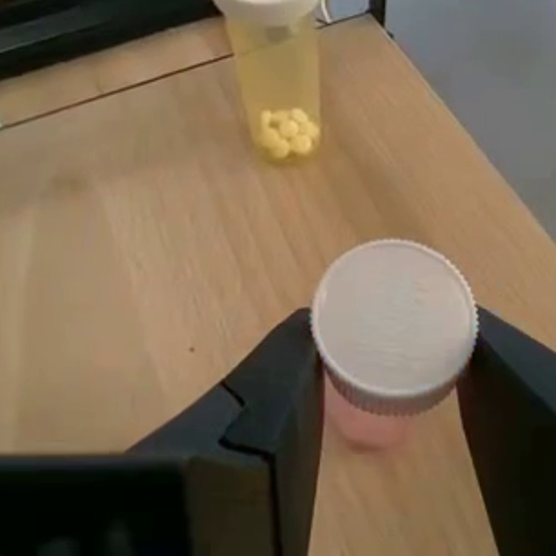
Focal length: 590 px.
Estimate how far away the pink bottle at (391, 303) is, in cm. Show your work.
Actual size: about 2.9 cm
Endpoints: (381, 240), (410, 418)
Size in pixels = sqrt((410 - 381)^2 + (418 - 240)^2) = 180 px
Distance from the camera = focal length * actual size / size in pixels = 590 * 2.9 / 180 = 9.5 cm
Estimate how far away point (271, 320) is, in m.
0.160
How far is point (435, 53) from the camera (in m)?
1.667
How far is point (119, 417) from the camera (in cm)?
14.6
